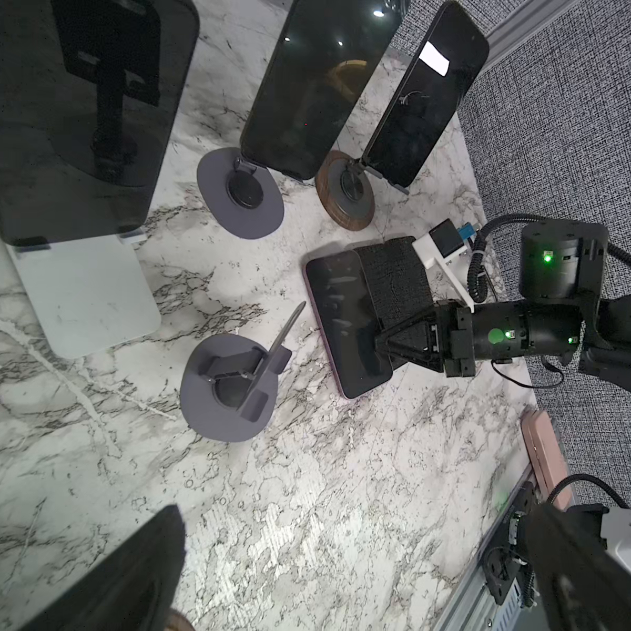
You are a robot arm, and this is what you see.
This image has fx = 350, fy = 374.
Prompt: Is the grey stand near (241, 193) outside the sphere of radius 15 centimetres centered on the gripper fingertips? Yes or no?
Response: Yes.

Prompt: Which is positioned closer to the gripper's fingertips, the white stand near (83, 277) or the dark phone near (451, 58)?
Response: white stand

